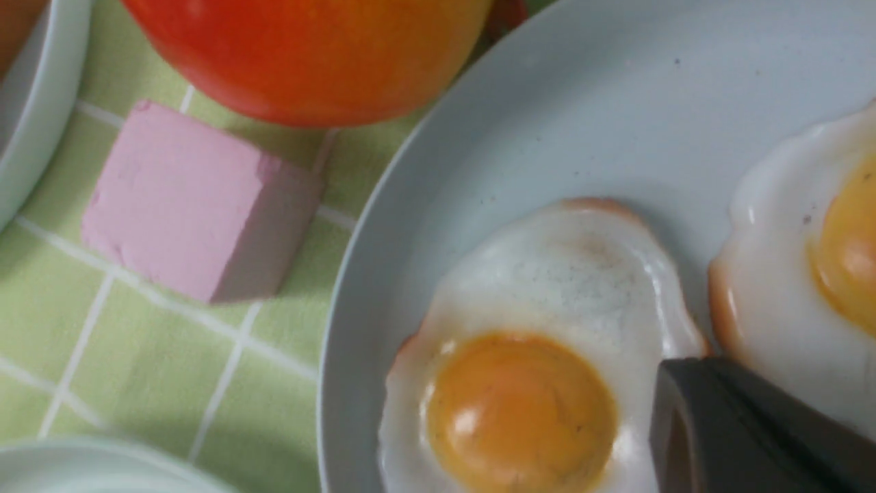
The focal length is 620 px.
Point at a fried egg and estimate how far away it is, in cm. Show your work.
Position in the image: (540, 342)
Edge pixels: (402, 345), (705, 345)
Size in the image = 705 - 402 = 303 px
Real size ≈ 6.3 cm
Depth = focal length · real size / size in the image = 620 · 6.3 / 303 = 12.9 cm
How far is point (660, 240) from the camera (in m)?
0.130
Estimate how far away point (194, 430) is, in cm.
16.3
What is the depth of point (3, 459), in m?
0.156
